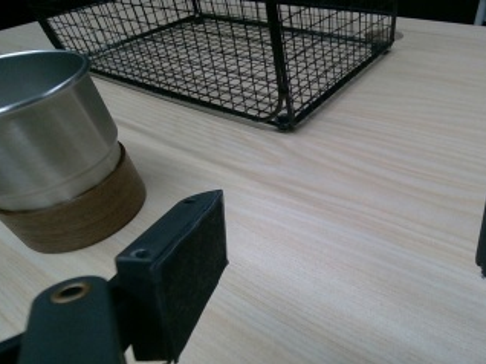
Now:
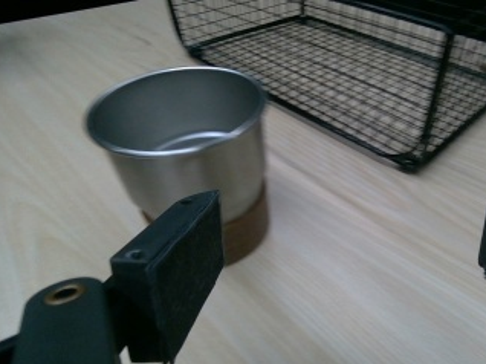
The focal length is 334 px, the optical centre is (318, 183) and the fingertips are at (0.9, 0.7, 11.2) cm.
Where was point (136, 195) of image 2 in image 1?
out of view
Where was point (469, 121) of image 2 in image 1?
[345, 79]
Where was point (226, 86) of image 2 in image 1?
[56, 67]
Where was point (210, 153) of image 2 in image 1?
[29, 114]
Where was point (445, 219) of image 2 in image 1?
[317, 164]
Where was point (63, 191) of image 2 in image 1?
out of view
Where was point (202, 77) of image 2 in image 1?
[32, 63]
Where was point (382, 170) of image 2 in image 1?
[261, 134]
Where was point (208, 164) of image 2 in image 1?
[39, 130]
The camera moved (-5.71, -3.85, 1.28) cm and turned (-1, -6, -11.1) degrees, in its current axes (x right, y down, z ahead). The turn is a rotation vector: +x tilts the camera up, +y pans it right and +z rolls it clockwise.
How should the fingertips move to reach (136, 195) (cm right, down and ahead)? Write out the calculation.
Match in image 1: out of view, so can't triangulate
Depth by eye ~ 14.6 cm
Right of the camera = (x - centre x) * depth / focal length = (136 - 318) * 14.6 / 334 = -8.0 cm
Down from the camera = (y - centre y) * depth / focal length = (195 - 183) * 14.6 / 334 = 0.5 cm
From the fingertips = (right, down, depth) - fingertips = (-8.0, 0.5, 14.6) - (0.9, 0.7, 11.2) = (-8.9, -0.2, 3.4) cm
If I closed now, would that point be between the fingertips? no
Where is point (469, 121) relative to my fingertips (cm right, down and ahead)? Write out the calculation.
Match in image 1: (345, 79)
Lens distortion: small
With the camera's turn undone = (345, 79) rotated by (1, 6, 11.1) degrees = (401, 81)
Parallax in x = 401 - 469 = -68 px
Pixels from centre = 401 - 318 = 83 px
Depth = (focal length * move right - pixels from centre * move ahead) / parallax = (334 * (-5.71) - 83 * 1.28) / (-68) = (-1907.14 - 106.24) / (-68) = -2013.38 / (-68) = 29.6 cm
Right of the camera = (x - centre x) * depth / focal length = (469 - 318) * 29.6 / 334 = 13.4 cm
Down from the camera = (y - centre y) * depth / focal length = (121 - 183) * 29.6 / 334 = -5.5 cm
From the fingertips = (right, down, depth) - fingertips = (13.4, -5.5, 29.6) - (0.9, 0.7, 11.2) = (12.5, -6.2, 18.4) cm
If I closed now, would that point be between the fingertips? no
